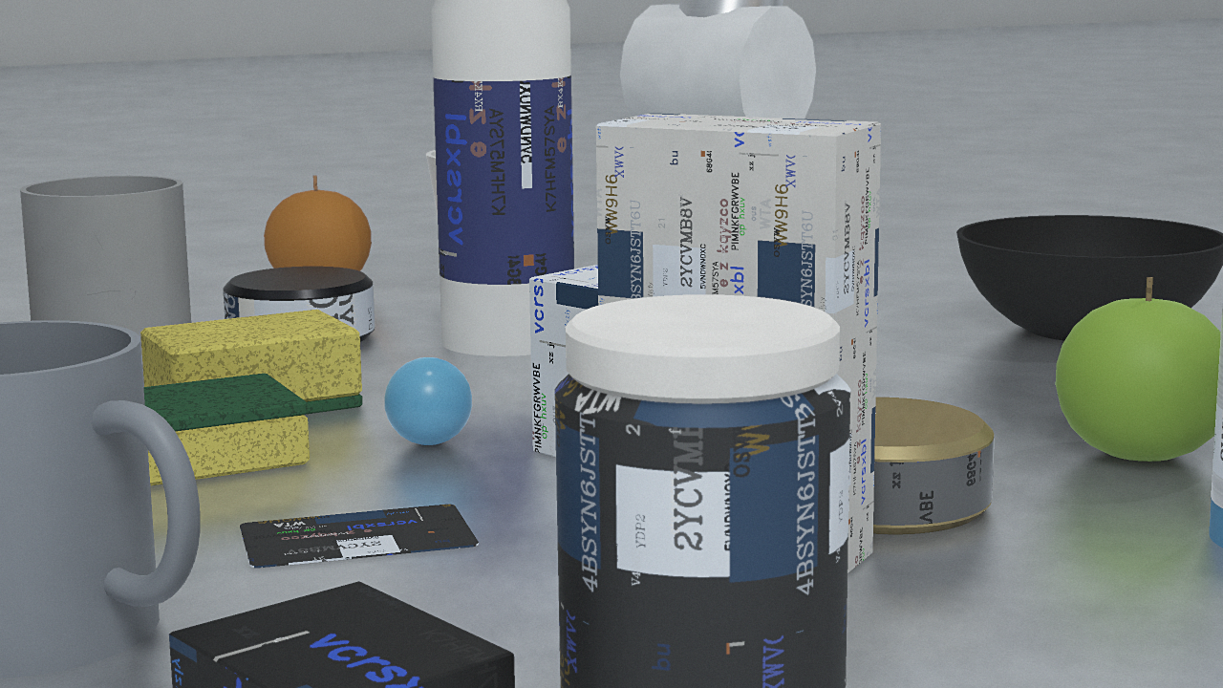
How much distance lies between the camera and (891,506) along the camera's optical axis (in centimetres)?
71.0

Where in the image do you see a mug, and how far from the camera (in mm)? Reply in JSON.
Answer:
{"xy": [107, 250], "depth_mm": 989}

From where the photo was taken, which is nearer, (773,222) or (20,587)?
(20,587)

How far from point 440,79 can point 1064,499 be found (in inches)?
16.80

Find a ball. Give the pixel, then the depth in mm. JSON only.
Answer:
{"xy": [428, 400], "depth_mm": 827}

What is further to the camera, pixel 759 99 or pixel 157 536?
pixel 759 99

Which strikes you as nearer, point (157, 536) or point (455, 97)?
point (157, 536)

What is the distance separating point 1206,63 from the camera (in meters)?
3.079

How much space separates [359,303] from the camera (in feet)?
3.454

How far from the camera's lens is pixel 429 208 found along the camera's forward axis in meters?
1.572

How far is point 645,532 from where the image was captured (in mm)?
493

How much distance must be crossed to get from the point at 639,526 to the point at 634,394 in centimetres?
3.5

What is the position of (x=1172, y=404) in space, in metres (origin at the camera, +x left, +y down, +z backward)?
(-0.233, 0.025, -0.774)

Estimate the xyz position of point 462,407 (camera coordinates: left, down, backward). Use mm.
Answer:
(67, 29, -836)

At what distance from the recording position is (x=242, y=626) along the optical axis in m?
0.557

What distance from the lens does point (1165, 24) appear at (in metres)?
4.277

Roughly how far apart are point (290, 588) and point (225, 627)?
11.0 centimetres

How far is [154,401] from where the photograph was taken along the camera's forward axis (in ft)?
2.679

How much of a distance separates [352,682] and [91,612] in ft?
0.413
